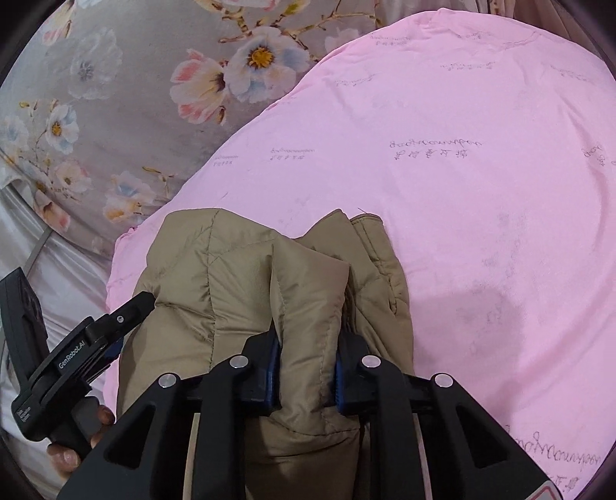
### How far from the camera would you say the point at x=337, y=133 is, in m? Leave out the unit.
0.304

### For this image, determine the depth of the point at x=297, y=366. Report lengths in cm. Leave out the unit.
8.0

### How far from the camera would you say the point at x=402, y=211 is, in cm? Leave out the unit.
18.1

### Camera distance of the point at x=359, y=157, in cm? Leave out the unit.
25.1

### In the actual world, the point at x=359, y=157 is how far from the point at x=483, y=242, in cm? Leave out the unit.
17.3

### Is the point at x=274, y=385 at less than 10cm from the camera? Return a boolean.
True

